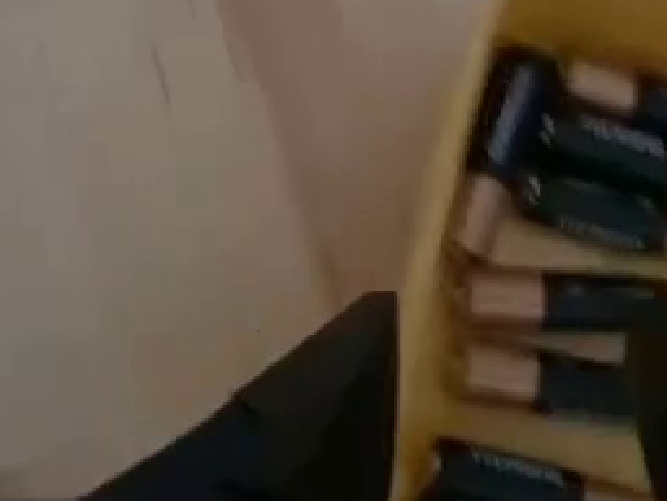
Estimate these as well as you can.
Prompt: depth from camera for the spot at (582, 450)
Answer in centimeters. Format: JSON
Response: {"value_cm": 18.4}

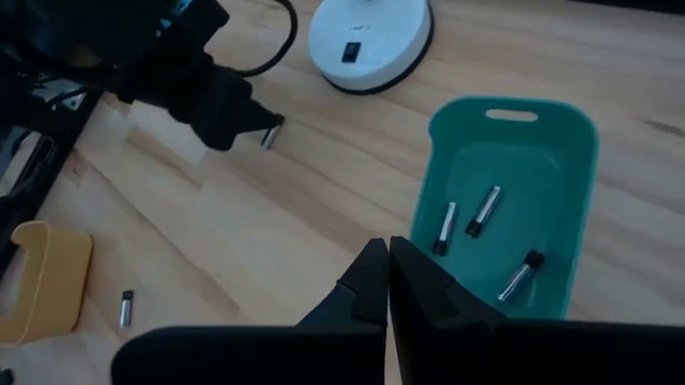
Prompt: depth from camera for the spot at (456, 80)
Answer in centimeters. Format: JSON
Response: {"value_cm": 31.1}

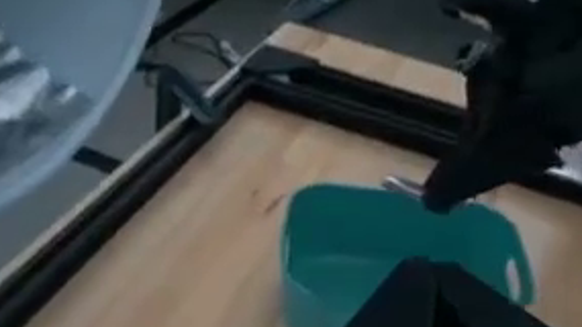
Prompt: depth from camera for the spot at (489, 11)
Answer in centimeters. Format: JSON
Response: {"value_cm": 33.1}

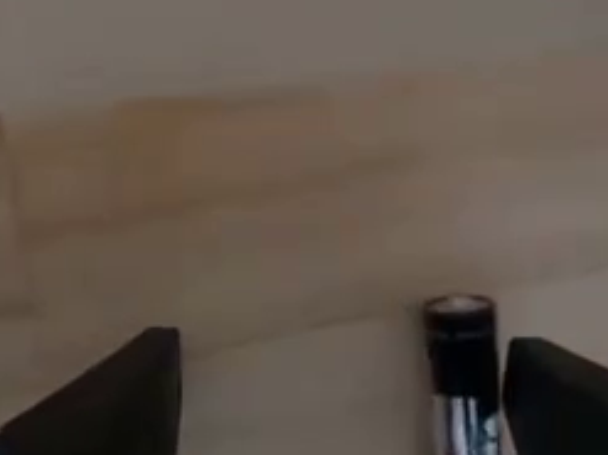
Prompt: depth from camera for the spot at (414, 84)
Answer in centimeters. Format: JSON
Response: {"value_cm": 10.8}

